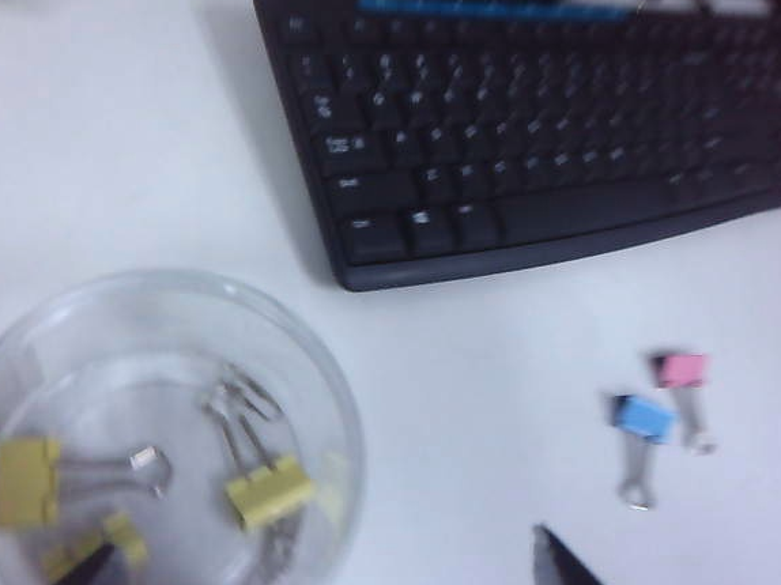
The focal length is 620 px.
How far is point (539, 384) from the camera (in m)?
0.278
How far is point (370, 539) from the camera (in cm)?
22.4
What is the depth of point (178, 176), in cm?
25.5
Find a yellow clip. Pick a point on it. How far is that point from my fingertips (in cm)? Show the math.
Where the fingertips would meet: at (326, 554), depth ≈ 9.5 cm
Yellow clip: at (26, 475), depth ≈ 19.3 cm
Forward = object depth - fingertip depth = 19.3 - 9.5 = 9.8 cm
Right of the fingertips ≈ -10.3 cm
Down from the fingertips ≈ 1.5 cm
Total distance = sqrt(forward^2 + right^2 + down^2) = sqrt(9.8^2 + (-10.3)^2 + 1.5^2) = 14.3 cm
